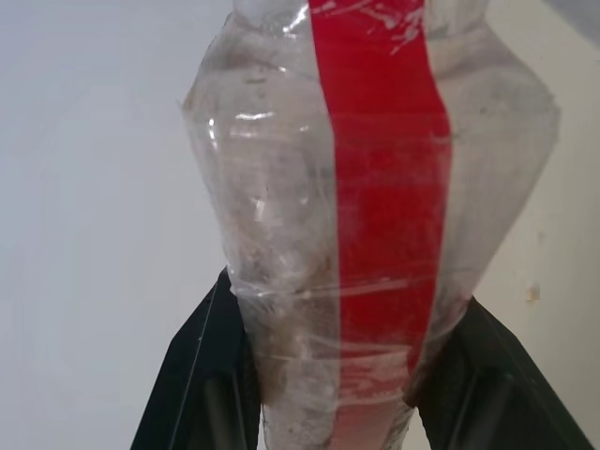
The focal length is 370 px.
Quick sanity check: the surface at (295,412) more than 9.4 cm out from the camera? Nope.
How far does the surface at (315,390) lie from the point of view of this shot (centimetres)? Approximately 6.7 cm.
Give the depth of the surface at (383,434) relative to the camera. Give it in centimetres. About 7.5 cm.
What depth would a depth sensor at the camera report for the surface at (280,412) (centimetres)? Around 7.4 cm.
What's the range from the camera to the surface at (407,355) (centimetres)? Roughly 6.4 cm.
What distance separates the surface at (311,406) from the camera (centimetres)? It's 6.9 cm away.
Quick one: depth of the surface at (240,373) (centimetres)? Its depth is about 6.2 cm.
